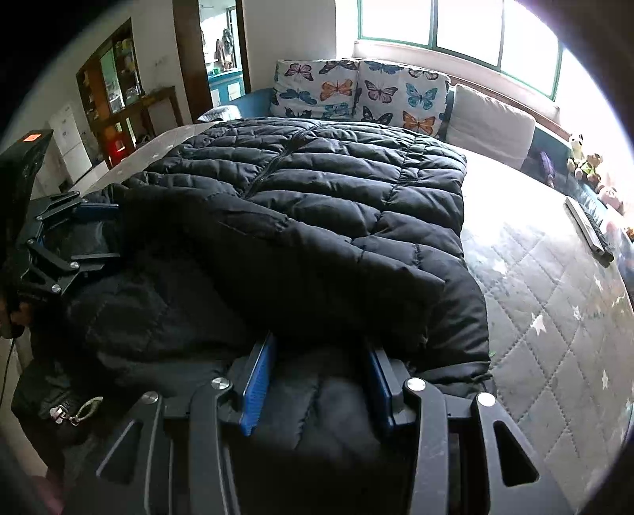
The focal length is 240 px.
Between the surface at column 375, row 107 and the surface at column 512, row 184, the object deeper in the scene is the surface at column 375, row 107.
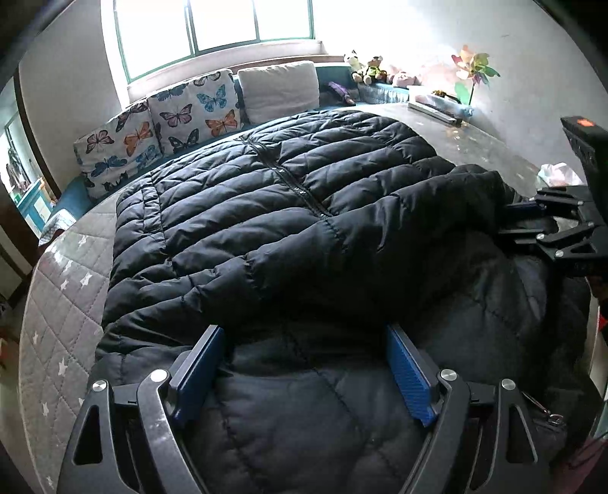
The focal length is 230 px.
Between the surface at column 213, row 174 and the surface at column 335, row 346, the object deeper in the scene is the surface at column 213, row 174.
